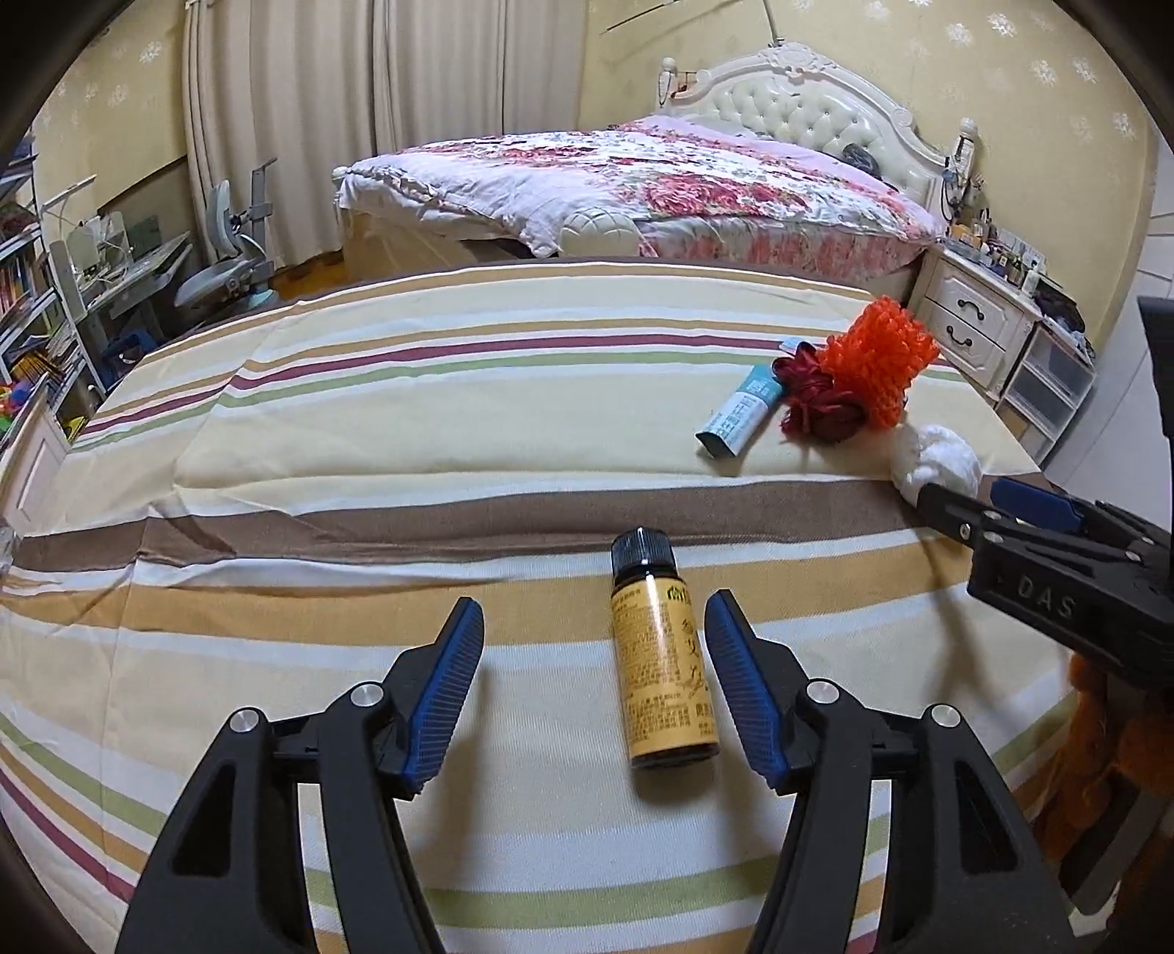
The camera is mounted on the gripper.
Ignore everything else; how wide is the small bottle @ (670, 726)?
~0.9 inches
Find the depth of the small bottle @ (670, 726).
~3.8 inches
